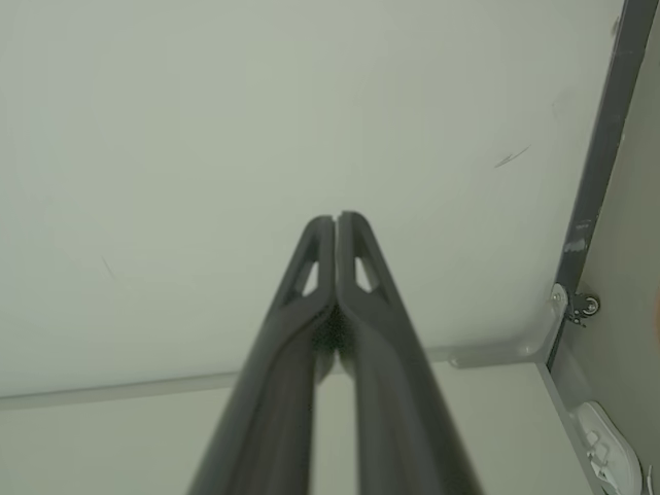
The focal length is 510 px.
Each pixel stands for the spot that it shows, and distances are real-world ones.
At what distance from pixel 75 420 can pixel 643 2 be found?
3.749 feet

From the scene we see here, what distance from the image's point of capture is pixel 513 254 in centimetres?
91.1

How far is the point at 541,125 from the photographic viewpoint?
2.436ft

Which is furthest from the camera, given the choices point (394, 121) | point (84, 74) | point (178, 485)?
point (178, 485)

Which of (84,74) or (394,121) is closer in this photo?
(84,74)

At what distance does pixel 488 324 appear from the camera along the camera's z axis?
3.387 feet

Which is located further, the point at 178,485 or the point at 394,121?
the point at 178,485

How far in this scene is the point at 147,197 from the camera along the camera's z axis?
2.450 ft

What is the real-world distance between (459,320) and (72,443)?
76.1cm

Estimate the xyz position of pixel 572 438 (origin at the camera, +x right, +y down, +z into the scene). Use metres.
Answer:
(0.423, 0.331, 0.911)

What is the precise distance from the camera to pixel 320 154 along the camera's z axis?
2.412ft

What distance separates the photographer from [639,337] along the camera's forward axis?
2.625 ft

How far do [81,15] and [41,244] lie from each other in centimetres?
37.4

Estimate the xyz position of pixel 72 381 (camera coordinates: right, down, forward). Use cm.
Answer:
(-50.6, 26.4, 100.4)

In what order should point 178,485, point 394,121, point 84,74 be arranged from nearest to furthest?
1. point 84,74
2. point 394,121
3. point 178,485

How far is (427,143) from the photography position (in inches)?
29.26

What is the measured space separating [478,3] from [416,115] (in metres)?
0.163

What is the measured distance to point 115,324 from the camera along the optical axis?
91.5 centimetres

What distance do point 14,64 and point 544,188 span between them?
30.67 inches

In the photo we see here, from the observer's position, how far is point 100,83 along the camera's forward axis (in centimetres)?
62.4

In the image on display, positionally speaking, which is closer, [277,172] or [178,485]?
[277,172]

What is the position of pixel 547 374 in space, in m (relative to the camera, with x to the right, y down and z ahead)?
(0.419, 0.241, 1.003)

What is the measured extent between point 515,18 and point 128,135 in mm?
533
